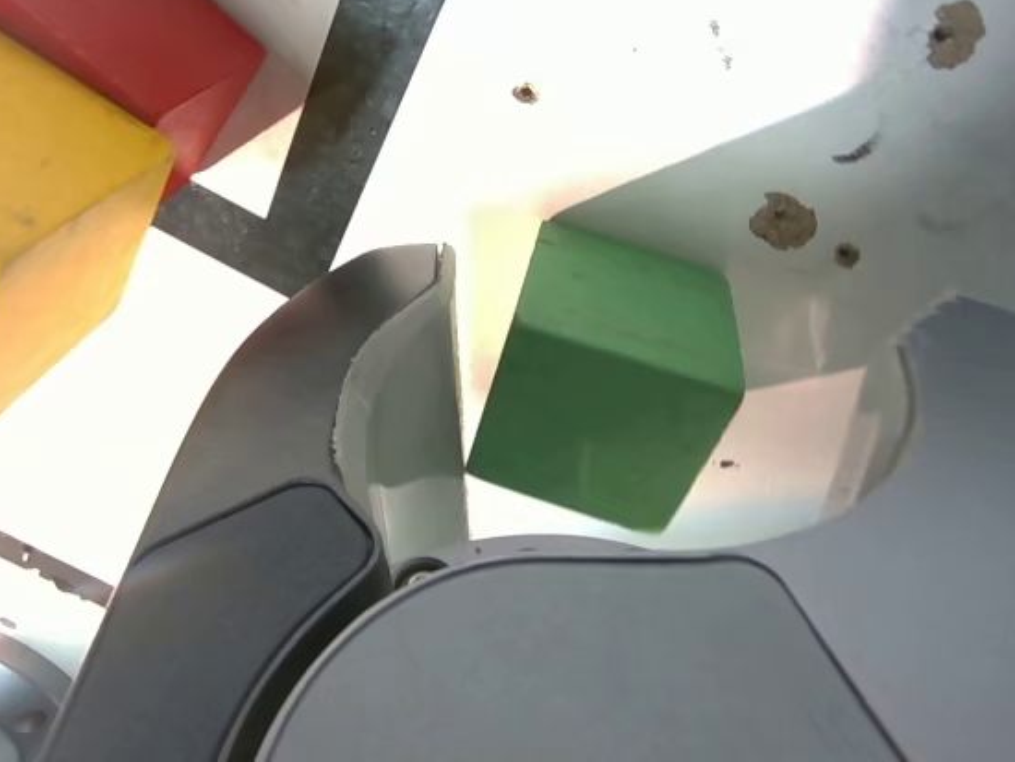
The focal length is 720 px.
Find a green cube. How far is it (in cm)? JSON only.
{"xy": [620, 379], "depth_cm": 11.8}
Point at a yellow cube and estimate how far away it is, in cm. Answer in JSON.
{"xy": [13, 189], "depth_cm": 9.1}
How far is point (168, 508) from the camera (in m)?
0.073
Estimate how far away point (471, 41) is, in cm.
13.4
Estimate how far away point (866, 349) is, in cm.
14.9
